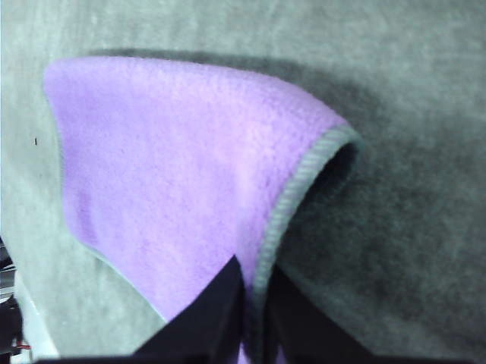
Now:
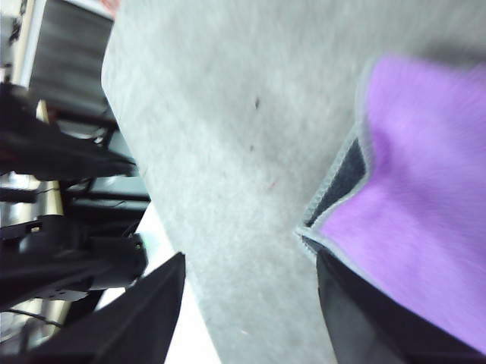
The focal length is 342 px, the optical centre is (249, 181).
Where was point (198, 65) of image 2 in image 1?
[11, 134]
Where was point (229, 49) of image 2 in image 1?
[20, 111]
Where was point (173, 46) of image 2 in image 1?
[1, 128]
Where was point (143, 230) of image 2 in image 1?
[16, 293]
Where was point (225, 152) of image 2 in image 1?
[32, 189]
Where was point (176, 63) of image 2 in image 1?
[3, 140]
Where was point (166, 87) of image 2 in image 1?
[3, 162]
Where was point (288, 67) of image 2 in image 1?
[41, 105]
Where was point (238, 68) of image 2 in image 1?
[25, 122]
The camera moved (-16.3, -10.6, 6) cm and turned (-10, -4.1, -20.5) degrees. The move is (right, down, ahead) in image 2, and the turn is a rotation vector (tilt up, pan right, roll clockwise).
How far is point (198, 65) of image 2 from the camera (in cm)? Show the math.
Match in image 1: (11, 134)
Lens distortion: small
Without the rotation = (11, 134) rotated by (10, 4.1, 20.5) degrees = (74, -3)
Disparity in x = 74 - 198 = -124 px
Pixels from centre = 74 - 249 = -175 px
Depth = (focal length * move right - pixels from centre * move ahead) / disparity = (342 * (-16.3) - (-175) * 6) / (-124) = (-5574.6 - (-1050)) / (-124) = -4524.6 / (-124) = 36.5 cm
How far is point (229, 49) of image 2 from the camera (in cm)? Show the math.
Match in image 1: (20, 111)
Lens distortion: small
Without the rotation = (20, 111) rotated by (10, 4.1, 20.5) degrees = (89, -24)
Disparity in x = 89 - 229 = -140 px
Pixels from centre = 89 - 249 = -160 px
Depth = (focal length * move right - pixels from centre * move ahead) / disparity = (342 * (-16.3) - (-160) * 6) / (-140) = (-5574.6 - (-960)) / (-140) = -4614.6 / (-140) = 33.0 cm
